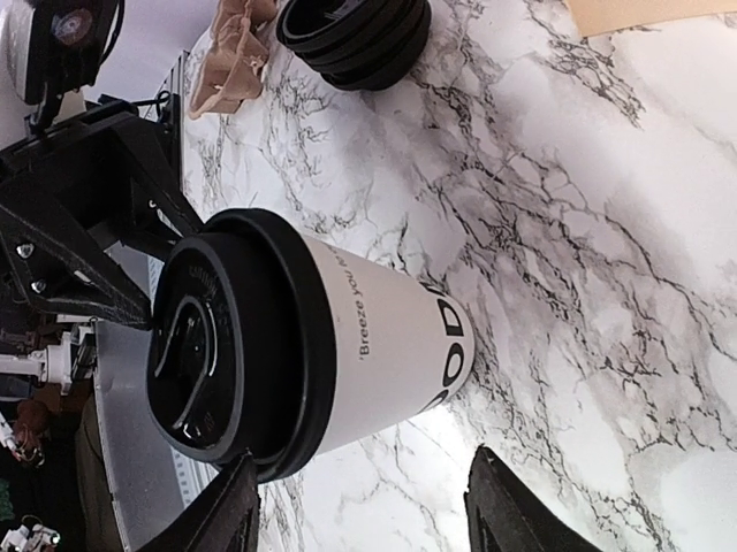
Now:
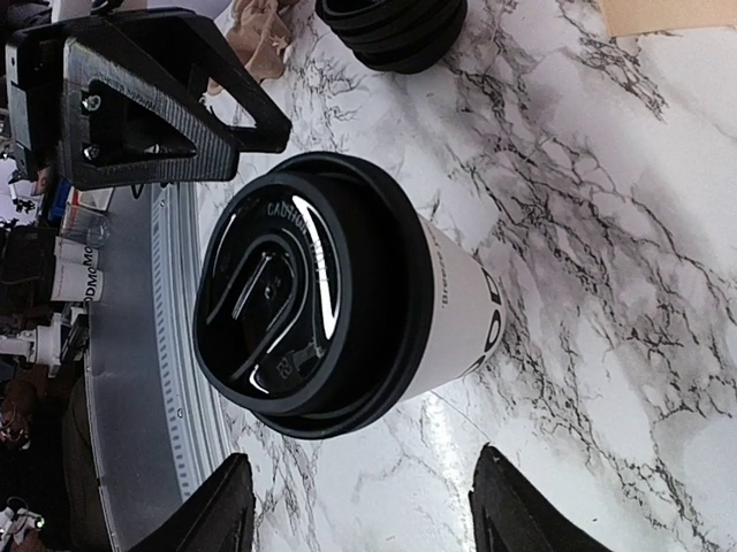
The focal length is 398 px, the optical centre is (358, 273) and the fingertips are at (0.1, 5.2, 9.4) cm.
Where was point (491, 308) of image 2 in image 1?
[446, 343]
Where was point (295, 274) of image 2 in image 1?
[207, 337]
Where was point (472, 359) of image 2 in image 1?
[429, 395]
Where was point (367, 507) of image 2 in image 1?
[350, 528]
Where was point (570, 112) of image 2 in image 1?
[539, 123]
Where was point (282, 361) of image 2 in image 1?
[207, 415]
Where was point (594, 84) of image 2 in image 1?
[564, 91]
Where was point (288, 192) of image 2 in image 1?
[201, 257]
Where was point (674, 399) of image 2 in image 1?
[651, 431]
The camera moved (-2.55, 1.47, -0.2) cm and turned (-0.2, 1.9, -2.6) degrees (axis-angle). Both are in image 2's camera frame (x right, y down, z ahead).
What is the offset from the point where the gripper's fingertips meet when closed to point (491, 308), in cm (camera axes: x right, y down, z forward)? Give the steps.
Same point in image 1: (446, 343)
Lens distortion: small
With the camera's turn undone = (446, 343) rotated by (0.2, -1.9, 2.6) degrees = (429, 345)
Parallax in x = 429 - 491 = -62 px
Pixels from centre = 429 - 358 = 71 px
Depth = (focal length × move right - pixels from centre × move ahead) / parallax = (398 × (-2.55) - 71 × (-0.2)) / (-62) = (-1014.9 - (-14.2)) / (-62) = -1000.7 / (-62) = 16.1 cm
Right of the camera ≈ 5.6 cm
Down from the camera ≈ 1.5 cm
Offset = (right, down, depth) - fingertips = (5.6, 1.5, 16.1) - (0.1, 5.2, 9.4) = (5.5, -3.7, 6.7) cm
Between the fingers? no
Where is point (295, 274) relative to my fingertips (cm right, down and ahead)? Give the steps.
Same point in image 1: (207, 337)
Lens distortion: small
With the camera's turn undone = (207, 337) rotated by (0.2, -1.9, 2.6) degrees = (189, 329)
Parallax in x = 189 - 295 = -106 px
Pixels from centre = 189 - 358 = -169 px
Depth = (focal length × move right - pixels from centre × move ahead) / parallax = (398 × (-2.55) - (-169) × (-0.2)) / (-106) = (-1014.9 - 33.8) / (-106) = -1048.7 / (-106) = 9.9 cm
Right of the camera = (x - centre x) × depth / focal length = (295 - 358) × 9.9 / 398 = -1.6 cm
Down from the camera = (y - centre y) × depth / focal length = (274 - 273) × 9.9 / 398 = 0.0 cm
Offset = (right, down, depth) - fingertips = (-1.6, 0.0, 9.9) - (0.1, 5.2, 9.4) = (-1.7, -5.2, 0.5) cm
Between the fingers? no
